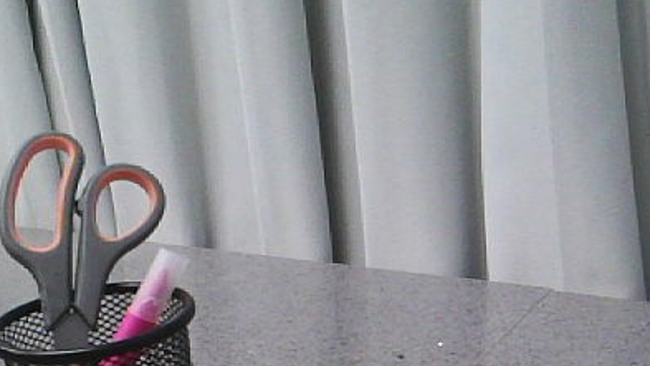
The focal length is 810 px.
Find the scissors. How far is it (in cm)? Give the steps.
Position in the image: (71, 297)
Endpoints: (0, 201), (112, 265)
Apparent span = √((112 - 0)² + (265 - 201)²) = 129 px
Actual span ≈ 6.1 cm
Distance = focal length · actual span / apparent span = 810 · 6.1 / 129 = 38.3 cm
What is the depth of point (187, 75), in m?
0.81
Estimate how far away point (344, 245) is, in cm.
77.8
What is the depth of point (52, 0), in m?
0.80
